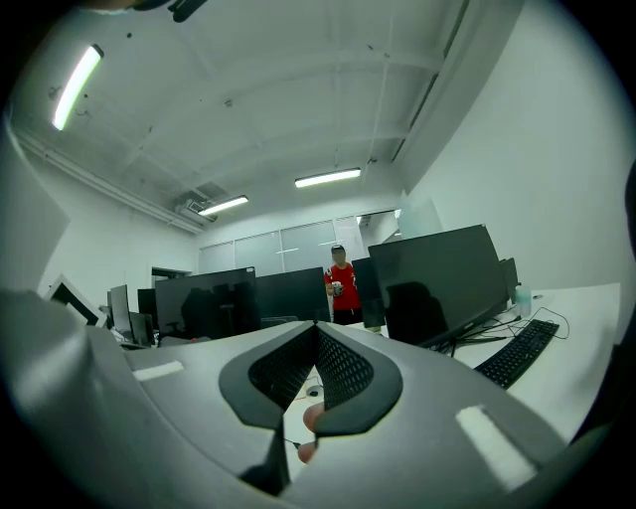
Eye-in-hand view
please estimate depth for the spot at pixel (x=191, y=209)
~263.6 cm
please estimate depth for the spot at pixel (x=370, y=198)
~306.1 cm
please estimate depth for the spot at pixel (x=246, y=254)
~311.6 cm
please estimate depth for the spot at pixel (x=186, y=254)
~306.7 cm
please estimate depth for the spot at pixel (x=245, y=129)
~190.7 cm
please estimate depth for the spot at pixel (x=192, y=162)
~215.5 cm
